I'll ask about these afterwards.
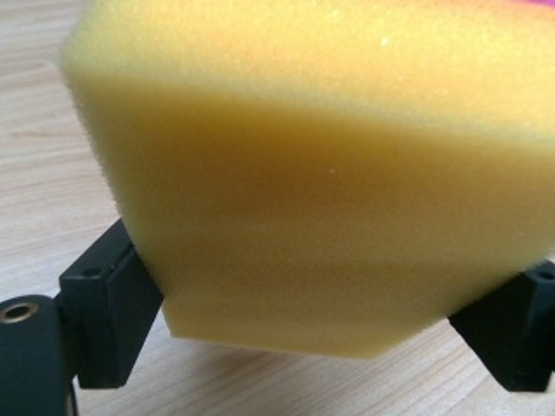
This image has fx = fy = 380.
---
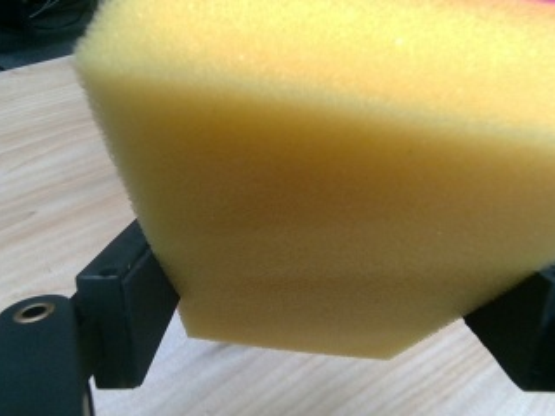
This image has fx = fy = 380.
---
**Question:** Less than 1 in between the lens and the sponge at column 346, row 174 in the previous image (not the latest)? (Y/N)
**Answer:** N

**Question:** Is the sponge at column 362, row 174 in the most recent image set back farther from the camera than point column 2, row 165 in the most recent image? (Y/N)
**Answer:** N

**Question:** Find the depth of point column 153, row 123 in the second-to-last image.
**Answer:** The depth is 1.5 in.

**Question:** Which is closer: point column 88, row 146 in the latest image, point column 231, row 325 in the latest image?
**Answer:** Going with point column 231, row 325 in the latest image.

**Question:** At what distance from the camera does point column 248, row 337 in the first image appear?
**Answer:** Looks like 4.0 in.

